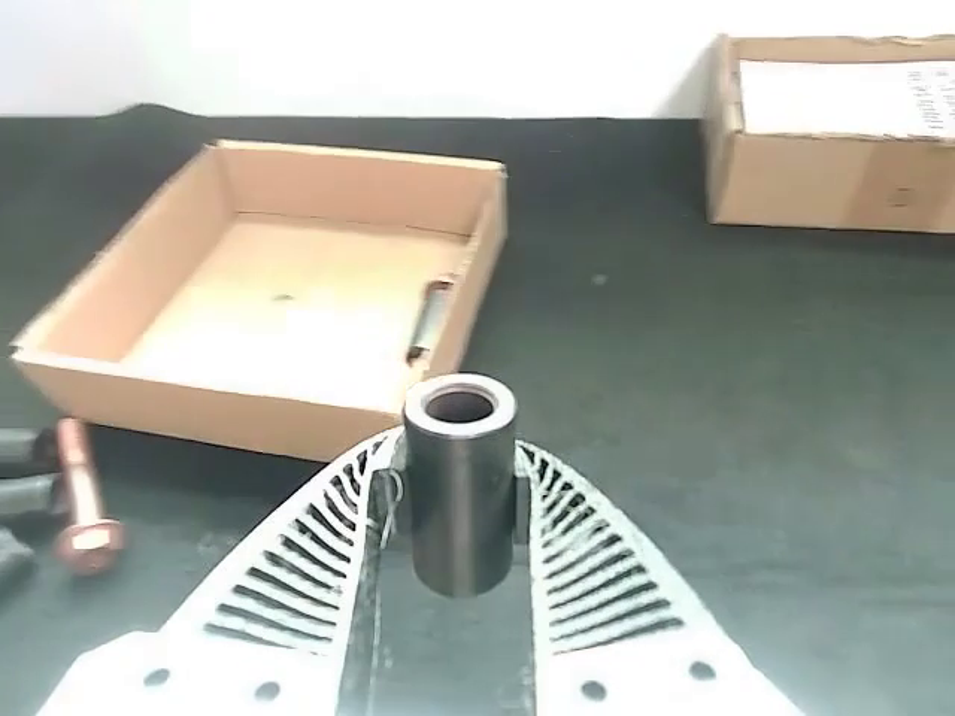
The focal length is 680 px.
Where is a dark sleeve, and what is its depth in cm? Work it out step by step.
Location: (458, 509)
Endpoints: (460, 375), (460, 597)
Size in pixels = 597 - 375 = 222 px
True size ≈ 4.1 cm
Depth = focal length × true size / size in pixels = 680 × 4.1 / 222 = 12.6 cm
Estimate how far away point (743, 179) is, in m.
0.328
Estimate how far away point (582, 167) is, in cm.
40.9
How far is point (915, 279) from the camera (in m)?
0.306
